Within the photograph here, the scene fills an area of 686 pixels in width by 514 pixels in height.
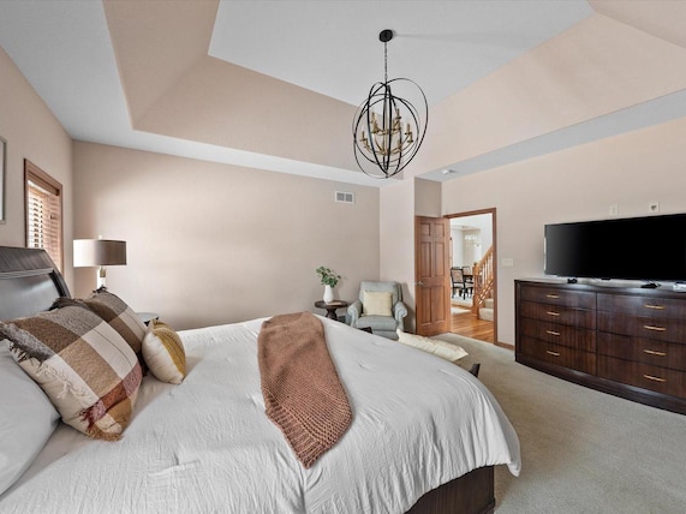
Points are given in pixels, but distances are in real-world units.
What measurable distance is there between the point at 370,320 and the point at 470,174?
2.75 metres

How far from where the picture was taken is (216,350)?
190cm

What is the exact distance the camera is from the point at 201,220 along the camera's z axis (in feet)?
11.9

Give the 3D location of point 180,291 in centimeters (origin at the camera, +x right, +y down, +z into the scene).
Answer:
(-200, 42, 349)

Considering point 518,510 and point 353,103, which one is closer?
point 518,510

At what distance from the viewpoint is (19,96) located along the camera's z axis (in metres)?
1.78

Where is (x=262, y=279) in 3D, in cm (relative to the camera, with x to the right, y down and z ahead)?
(-115, 32, 407)

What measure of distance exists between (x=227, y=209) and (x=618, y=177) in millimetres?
4530

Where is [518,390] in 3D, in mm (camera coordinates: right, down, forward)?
(1748, 1344, 3007)

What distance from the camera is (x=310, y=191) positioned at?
4.50 metres

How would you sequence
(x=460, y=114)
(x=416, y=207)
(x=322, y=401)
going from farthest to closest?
(x=416, y=207)
(x=460, y=114)
(x=322, y=401)

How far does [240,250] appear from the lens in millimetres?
3899

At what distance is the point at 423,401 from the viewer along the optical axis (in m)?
1.30

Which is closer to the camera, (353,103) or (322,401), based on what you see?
(322,401)

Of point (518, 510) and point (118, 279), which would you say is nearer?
point (518, 510)

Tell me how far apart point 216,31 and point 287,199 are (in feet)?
6.90

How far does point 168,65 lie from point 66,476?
9.71ft

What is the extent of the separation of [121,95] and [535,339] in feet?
15.6

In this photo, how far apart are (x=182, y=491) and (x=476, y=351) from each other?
4129 mm

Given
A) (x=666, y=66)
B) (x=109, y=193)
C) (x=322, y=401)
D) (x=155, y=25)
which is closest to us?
(x=322, y=401)

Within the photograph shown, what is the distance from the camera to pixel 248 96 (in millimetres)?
3247

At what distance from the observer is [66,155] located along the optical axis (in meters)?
2.76

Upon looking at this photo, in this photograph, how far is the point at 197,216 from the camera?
11.8 ft
